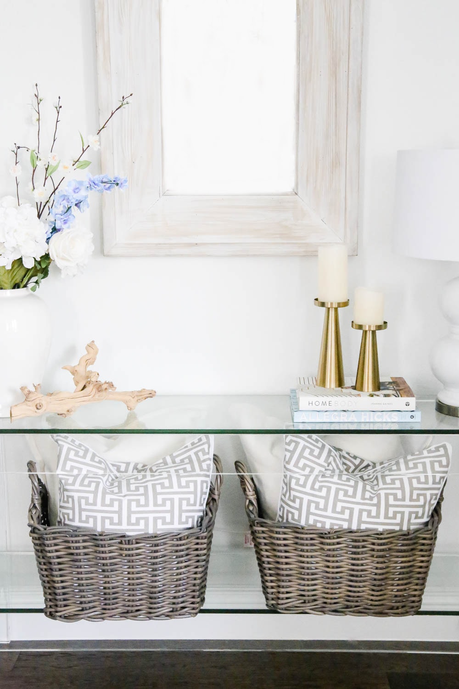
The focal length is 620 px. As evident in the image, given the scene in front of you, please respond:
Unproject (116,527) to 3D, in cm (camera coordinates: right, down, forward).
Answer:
(-25, 40, 138)

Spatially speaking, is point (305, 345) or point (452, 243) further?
point (305, 345)

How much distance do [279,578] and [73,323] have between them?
31.8 inches

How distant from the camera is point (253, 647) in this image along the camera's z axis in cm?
175

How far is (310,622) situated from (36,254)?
1.24 metres

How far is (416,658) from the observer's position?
1710 mm

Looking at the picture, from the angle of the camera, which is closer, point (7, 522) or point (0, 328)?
point (0, 328)

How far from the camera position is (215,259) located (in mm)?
1582

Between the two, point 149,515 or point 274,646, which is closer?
point 149,515

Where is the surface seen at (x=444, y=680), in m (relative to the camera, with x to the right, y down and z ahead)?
(0.56, 0.87, 1.63)

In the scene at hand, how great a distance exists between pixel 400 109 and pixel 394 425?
29.6 inches

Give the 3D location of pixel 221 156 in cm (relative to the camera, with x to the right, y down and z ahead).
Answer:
(-2, -46, 152)

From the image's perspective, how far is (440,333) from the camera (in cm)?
162

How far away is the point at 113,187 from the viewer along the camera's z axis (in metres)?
1.40

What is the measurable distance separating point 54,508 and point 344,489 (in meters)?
0.69

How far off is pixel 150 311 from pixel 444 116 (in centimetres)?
86

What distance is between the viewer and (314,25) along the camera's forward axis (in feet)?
4.76

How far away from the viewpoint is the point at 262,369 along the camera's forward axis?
1638 millimetres

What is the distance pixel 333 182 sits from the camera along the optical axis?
1.51 m

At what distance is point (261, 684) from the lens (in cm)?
162

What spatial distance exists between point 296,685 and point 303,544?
493mm
